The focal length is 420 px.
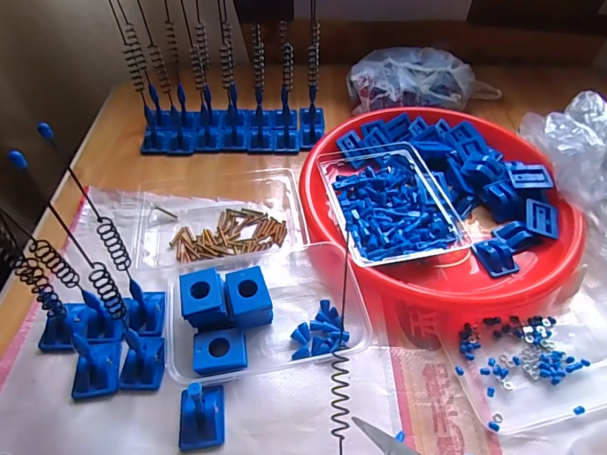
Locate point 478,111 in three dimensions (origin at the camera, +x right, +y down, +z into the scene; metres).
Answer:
(0.264, -0.175, 0.626)

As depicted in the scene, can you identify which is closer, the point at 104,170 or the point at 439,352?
the point at 439,352

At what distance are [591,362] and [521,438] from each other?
10.7 cm

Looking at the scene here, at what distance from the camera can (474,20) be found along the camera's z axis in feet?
2.272

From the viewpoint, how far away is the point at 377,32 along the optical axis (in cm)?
69.9

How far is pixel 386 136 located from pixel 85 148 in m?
0.398

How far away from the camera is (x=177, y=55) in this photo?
0.536 meters

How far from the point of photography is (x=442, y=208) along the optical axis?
1.468 ft

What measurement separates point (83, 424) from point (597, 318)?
45.9cm

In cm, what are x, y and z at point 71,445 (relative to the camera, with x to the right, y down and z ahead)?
(-17.5, 16.4, 32.8)

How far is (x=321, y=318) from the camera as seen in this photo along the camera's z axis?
0.394 metres

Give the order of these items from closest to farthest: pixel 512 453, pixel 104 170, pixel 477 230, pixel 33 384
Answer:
1. pixel 512 453
2. pixel 33 384
3. pixel 477 230
4. pixel 104 170

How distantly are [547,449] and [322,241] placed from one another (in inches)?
9.83

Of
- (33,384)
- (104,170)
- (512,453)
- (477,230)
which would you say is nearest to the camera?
(512,453)

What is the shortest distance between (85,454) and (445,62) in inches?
24.44

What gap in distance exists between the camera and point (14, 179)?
77.7 centimetres

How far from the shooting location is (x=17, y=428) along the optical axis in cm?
33.4

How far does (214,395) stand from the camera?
346 mm

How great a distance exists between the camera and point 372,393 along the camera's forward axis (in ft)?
1.168

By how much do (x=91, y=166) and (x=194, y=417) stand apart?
1.187 ft

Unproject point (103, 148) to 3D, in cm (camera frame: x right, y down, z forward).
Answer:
(-26.6, -10.6, 56.5)

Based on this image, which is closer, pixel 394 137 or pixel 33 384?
pixel 33 384

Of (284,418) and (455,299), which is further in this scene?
(455,299)
